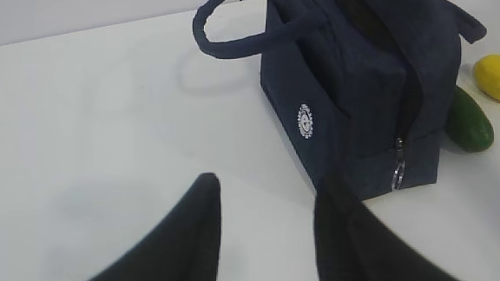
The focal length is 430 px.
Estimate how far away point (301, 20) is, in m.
0.352
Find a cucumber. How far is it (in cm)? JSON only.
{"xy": [469, 124], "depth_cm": 46.7}
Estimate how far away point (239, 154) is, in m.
0.489
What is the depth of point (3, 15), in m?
0.626
